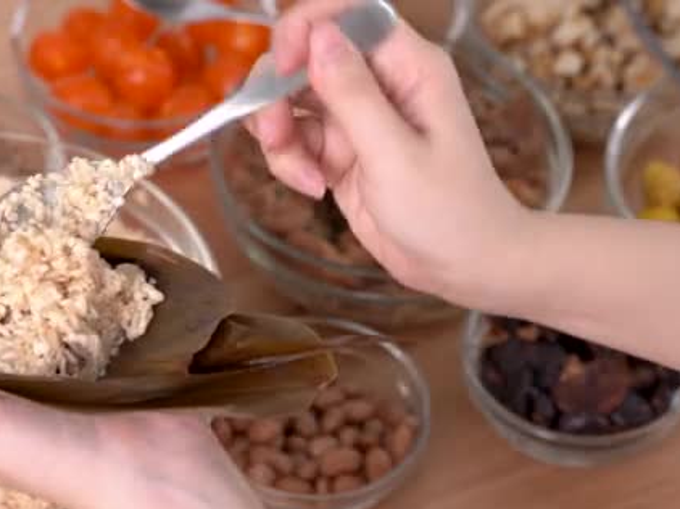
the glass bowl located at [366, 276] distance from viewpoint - 86.0 cm.
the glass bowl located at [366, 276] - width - 15.5 cm.
